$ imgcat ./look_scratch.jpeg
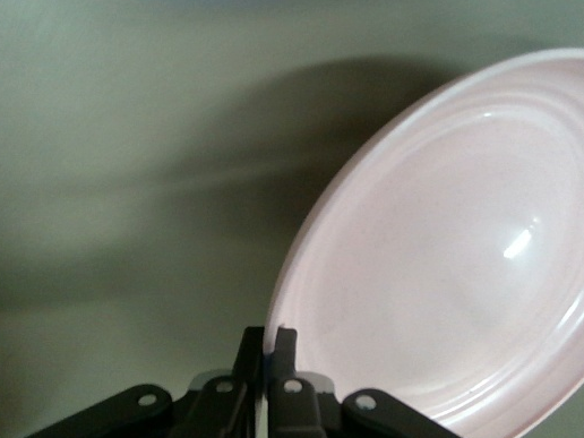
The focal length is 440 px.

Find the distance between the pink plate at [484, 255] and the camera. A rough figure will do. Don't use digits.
Twenty centimetres

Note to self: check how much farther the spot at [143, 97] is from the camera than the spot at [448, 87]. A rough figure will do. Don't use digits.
Three centimetres

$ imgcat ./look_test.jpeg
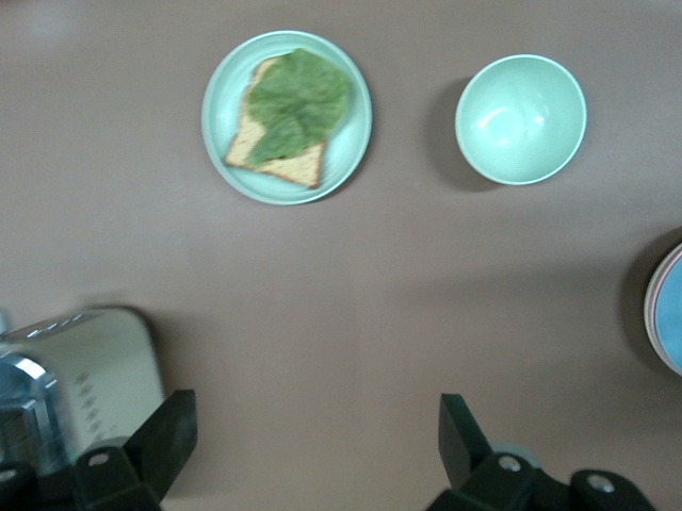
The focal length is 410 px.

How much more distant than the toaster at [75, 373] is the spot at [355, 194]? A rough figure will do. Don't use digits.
Ten centimetres

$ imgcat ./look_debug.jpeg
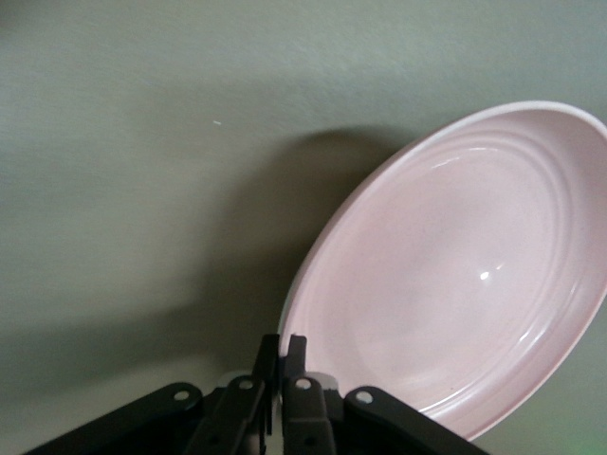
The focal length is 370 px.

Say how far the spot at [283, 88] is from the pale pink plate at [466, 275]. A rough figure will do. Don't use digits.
Fourteen centimetres

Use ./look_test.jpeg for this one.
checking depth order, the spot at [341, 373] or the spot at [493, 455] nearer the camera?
The spot at [493, 455]

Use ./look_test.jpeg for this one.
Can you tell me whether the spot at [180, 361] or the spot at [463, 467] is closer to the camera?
The spot at [463, 467]

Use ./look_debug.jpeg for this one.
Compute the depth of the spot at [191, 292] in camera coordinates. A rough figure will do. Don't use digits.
Nineteen centimetres

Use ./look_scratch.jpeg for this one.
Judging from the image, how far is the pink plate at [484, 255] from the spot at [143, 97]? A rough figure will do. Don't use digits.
Sixteen centimetres

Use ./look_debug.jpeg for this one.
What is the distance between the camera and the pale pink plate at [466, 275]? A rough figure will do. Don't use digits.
Twenty-one centimetres

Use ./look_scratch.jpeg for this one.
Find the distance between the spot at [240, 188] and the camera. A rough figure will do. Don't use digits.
Nineteen centimetres

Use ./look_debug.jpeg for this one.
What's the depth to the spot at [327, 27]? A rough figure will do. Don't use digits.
Seventeen centimetres

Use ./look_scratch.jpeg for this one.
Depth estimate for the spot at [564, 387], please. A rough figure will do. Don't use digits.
Twenty-three centimetres

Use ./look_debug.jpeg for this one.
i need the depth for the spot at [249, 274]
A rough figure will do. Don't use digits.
Twenty centimetres

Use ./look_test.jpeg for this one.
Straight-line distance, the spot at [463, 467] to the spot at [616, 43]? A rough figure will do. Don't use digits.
Fifty-four centimetres

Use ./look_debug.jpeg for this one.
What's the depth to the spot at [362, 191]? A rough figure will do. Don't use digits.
Fourteen centimetres

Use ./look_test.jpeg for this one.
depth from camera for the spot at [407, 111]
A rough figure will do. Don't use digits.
Forty-nine centimetres

